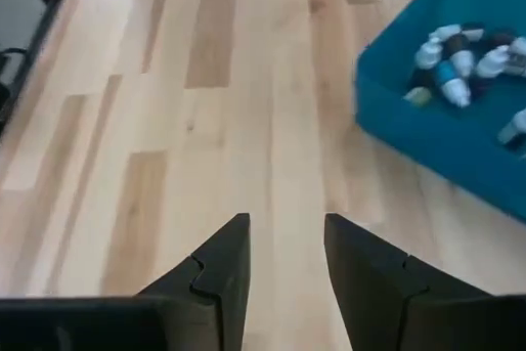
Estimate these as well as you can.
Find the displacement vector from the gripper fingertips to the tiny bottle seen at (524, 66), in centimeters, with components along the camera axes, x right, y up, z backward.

[23.1, 11.1, -18.6]

